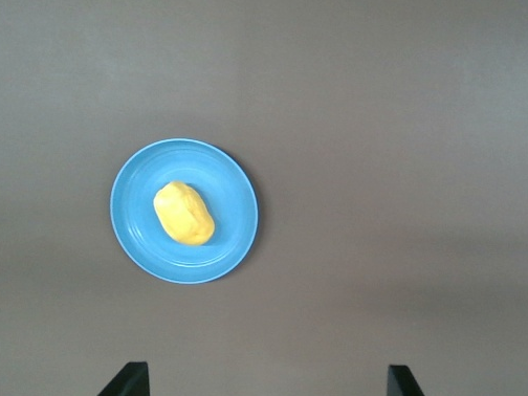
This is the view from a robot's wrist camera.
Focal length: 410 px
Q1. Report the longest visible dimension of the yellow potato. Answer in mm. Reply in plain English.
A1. I make the yellow potato about 87 mm.

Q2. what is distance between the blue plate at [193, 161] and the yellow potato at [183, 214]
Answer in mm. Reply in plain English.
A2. ~78 mm

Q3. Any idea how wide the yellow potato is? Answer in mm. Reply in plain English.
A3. I'd estimate 58 mm.

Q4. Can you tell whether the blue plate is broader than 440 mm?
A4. no

